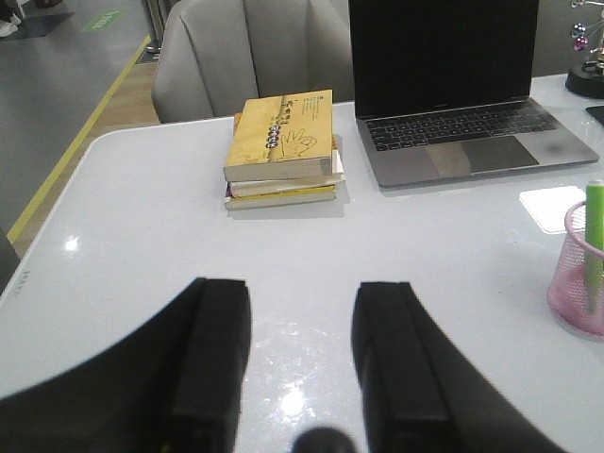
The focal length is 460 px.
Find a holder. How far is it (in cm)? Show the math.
Location: (576, 293)
Edge pixels: (575, 204), (575, 327)
Apparent size = 327 - 204 = 123 px
Real size ≈ 11.5 cm
Distance = focal length * real size / apparent size = 460 * 11.5 / 123 = 43.0 cm
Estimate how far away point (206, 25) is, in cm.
104.1
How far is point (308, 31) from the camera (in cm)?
106.9
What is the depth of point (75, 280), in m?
0.56
